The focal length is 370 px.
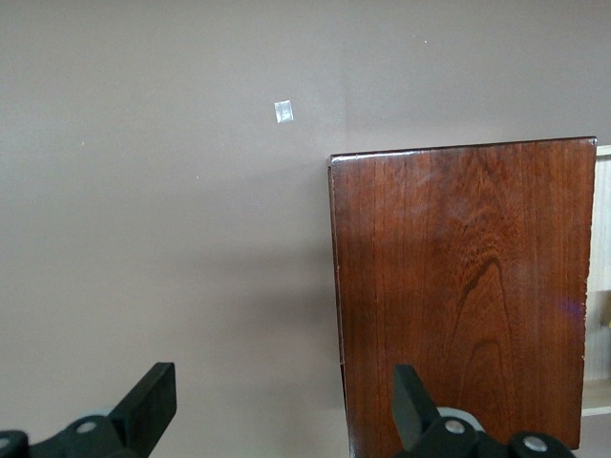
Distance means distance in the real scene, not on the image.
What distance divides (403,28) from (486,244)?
0.35 meters

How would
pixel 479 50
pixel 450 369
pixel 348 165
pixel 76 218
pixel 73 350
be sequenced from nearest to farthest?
pixel 348 165 < pixel 450 369 < pixel 479 50 < pixel 76 218 < pixel 73 350

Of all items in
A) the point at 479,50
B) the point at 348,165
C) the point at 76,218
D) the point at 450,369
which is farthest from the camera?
the point at 76,218

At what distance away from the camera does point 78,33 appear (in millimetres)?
534

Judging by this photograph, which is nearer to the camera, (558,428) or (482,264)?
(482,264)

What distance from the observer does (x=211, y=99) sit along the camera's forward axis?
0.55 m

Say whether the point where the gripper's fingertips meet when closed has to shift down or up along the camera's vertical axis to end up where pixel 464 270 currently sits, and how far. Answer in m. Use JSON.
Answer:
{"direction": "up", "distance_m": 0.024}

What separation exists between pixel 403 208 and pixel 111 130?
45.8cm

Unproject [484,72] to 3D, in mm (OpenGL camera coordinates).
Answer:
(257, 236, -536)

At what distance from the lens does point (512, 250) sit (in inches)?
14.54

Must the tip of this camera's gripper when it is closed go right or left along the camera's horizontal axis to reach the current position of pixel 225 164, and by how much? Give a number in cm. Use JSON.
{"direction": "left", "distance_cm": 11.6}

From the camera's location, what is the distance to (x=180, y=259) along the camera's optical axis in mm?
592

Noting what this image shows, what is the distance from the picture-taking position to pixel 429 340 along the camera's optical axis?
0.39 metres

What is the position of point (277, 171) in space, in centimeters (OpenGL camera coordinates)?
(-4.8, 9.5, -56.6)

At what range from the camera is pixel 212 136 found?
0.56 metres

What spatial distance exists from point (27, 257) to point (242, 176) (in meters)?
0.38

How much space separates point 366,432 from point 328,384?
0.739 feet

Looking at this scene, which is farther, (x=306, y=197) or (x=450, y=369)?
(x=306, y=197)

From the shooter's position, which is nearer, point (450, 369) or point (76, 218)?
point (450, 369)

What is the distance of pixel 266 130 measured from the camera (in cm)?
55.6

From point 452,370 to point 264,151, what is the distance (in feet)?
1.27

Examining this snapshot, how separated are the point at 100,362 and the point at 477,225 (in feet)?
2.05

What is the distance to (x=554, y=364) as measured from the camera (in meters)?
0.39

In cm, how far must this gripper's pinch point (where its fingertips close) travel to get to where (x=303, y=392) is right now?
51.1

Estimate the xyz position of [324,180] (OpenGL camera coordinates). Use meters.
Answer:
(0.024, 0.080, -0.568)

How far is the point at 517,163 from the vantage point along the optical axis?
1.164 feet

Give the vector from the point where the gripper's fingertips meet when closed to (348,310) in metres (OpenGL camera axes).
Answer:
(0.052, -0.018, -0.218)
